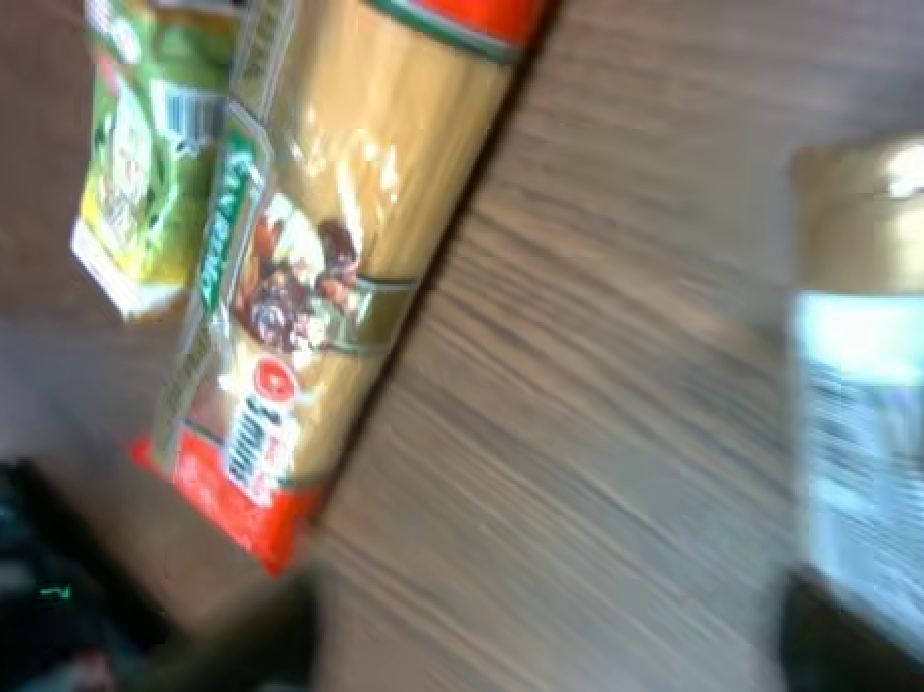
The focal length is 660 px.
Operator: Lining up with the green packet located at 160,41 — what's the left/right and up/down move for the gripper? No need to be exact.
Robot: Move 13 cm left and 8 cm up to align with the green packet located at 160,41.
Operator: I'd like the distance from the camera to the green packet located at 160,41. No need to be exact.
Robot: 21 cm, roughly.
